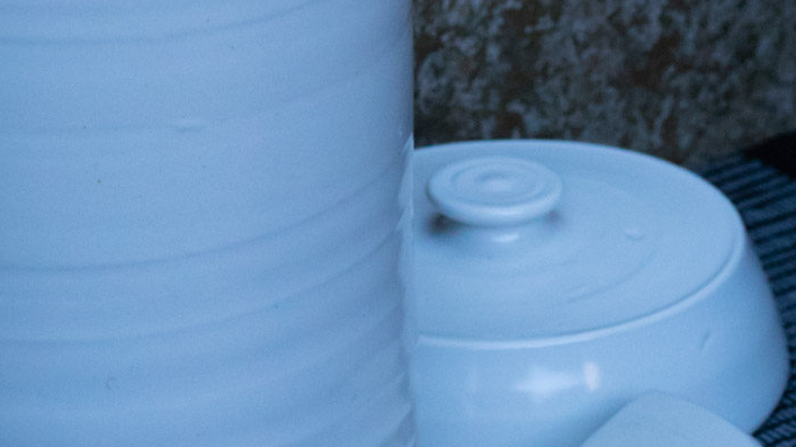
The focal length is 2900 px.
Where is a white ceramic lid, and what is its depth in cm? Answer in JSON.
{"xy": [561, 240], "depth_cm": 85.7}
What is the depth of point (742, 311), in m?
0.849
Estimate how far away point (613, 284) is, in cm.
84.2
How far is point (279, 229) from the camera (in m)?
0.704
